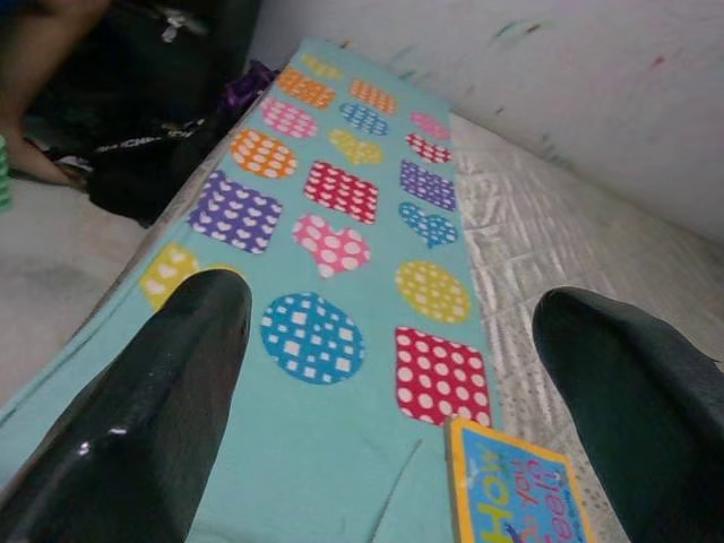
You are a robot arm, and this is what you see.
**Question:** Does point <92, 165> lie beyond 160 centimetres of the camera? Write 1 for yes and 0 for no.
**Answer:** 0

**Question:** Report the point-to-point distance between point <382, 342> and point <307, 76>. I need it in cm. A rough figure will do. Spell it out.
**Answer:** Seventy-six centimetres

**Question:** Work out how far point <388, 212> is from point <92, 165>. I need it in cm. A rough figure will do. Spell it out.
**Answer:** Seventy-four centimetres

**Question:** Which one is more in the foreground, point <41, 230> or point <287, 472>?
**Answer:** Point <287, 472>

